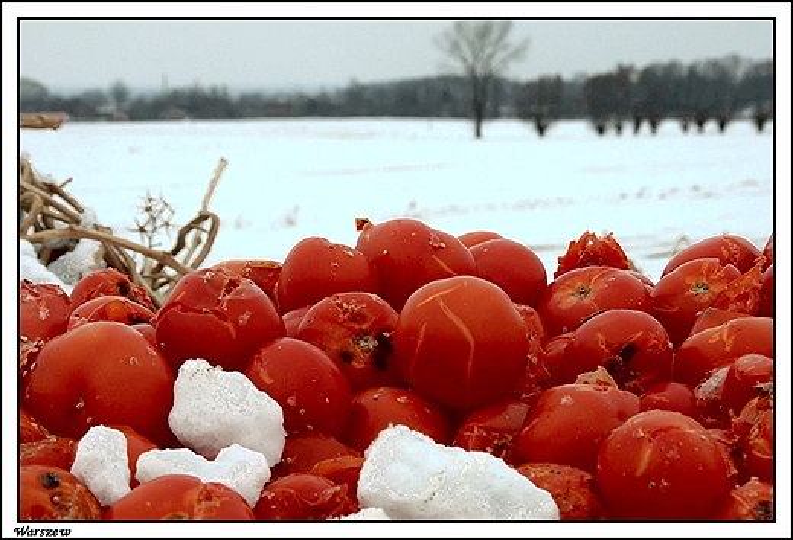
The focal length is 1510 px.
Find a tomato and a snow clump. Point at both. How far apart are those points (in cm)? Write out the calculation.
Tomato: pixel (101, 383), depth ~ 75.5 cm
Snow clump: pixel (446, 482), depth ~ 70.5 cm
Offset in the image plane ~ 17.6 cm
Depth offset = 75.5 - 70.5 = 5.0 cm
Straight-line distance = sqrt(offset in the image plane**2 + depth offset**2) = sqrt(17.6**2 + 5.0**2) = 18.3 cm
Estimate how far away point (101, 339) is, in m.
0.765
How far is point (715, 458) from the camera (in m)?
0.717
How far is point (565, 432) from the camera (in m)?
0.745
